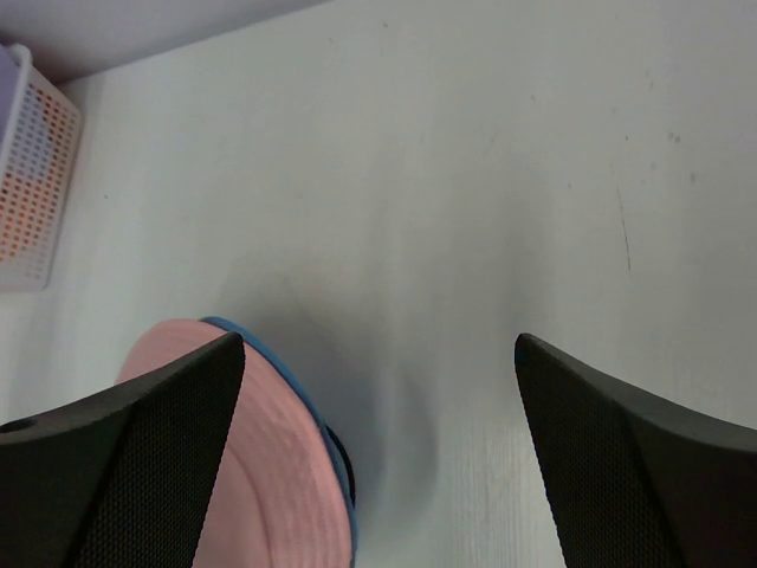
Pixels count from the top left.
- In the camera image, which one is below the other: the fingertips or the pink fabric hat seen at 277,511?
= the pink fabric hat seen at 277,511
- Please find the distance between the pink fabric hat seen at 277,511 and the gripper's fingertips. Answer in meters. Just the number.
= 0.162
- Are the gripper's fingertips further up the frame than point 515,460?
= yes
